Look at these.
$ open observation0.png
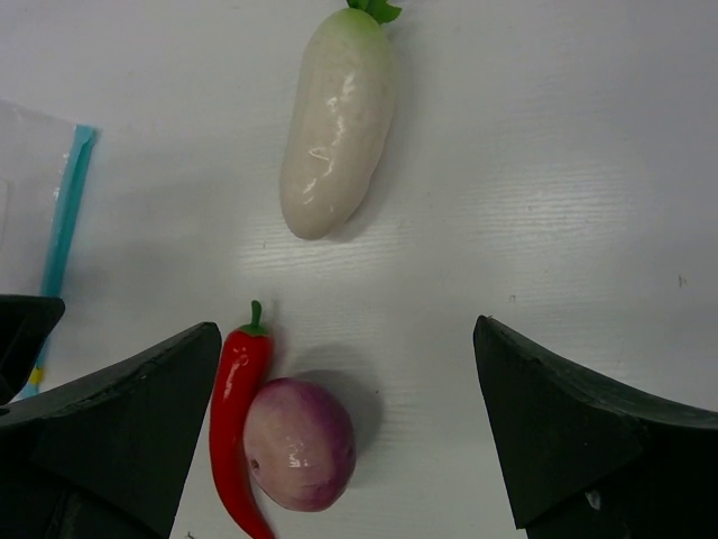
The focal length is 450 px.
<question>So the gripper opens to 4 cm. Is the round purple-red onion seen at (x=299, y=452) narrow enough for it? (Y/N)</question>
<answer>N.</answer>
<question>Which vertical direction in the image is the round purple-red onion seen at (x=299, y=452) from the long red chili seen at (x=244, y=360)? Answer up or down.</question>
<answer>Down.</answer>
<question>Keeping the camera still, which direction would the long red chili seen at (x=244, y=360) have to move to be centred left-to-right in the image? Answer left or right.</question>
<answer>Right.</answer>
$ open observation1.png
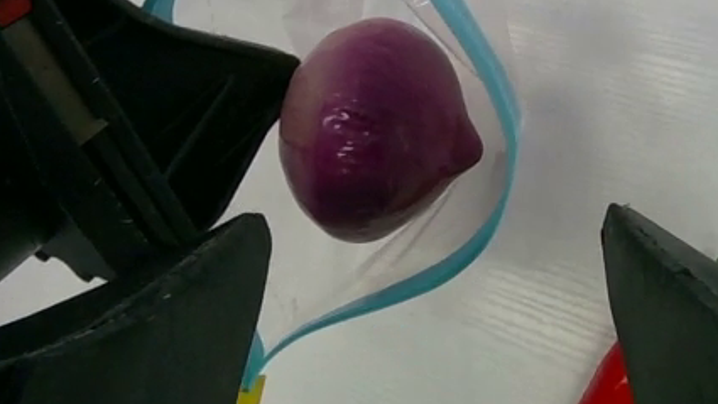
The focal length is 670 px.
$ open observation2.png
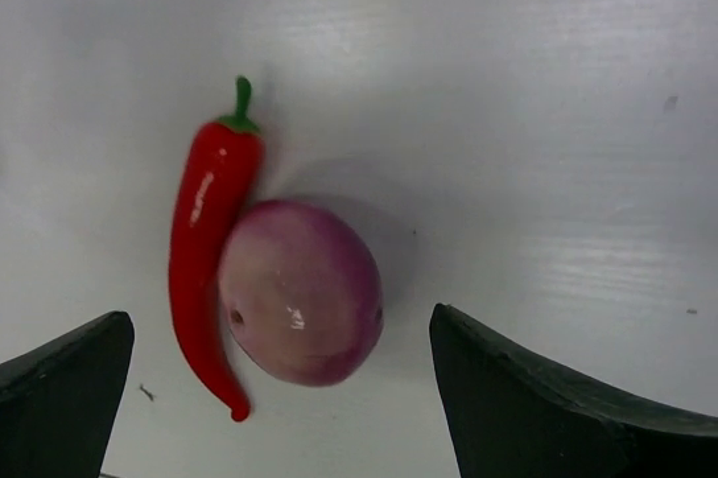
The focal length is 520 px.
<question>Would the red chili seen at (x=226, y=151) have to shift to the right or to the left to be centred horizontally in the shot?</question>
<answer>Right.</answer>
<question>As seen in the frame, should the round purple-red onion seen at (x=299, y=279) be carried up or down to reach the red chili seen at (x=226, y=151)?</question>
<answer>Up.</answer>
